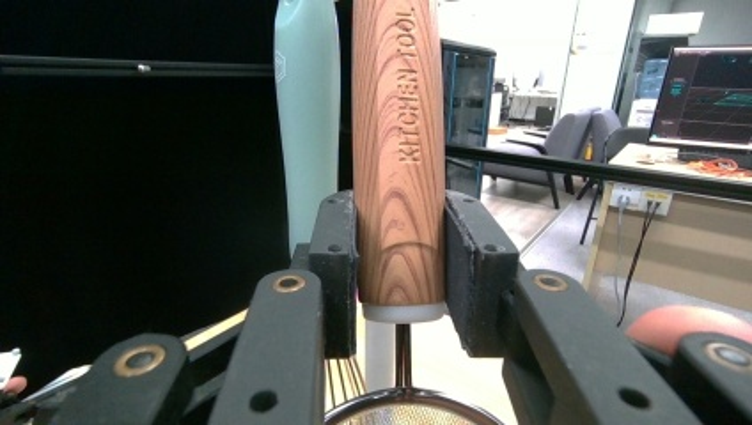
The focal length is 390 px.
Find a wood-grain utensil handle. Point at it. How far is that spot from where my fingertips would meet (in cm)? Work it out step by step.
Where the fingertips would meet: pixel (405, 234), depth: about 11.2 cm
Wood-grain utensil handle: pixel (399, 151), depth: about 9.5 cm
Forward = object depth - fingertip depth = 9.5 - 11.2 = -1.7 cm
Right of the fingertips: about -0.3 cm
Down from the fingertips: about -2.1 cm
Total distance = sqrt(forward^2 + right^2 + down^2) = sqrt((-1.7)^2 + (-0.3)^2 + (-2.1)^2) = 2.7 cm
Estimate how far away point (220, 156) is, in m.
1.214
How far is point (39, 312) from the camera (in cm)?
96.1
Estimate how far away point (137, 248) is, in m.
1.094
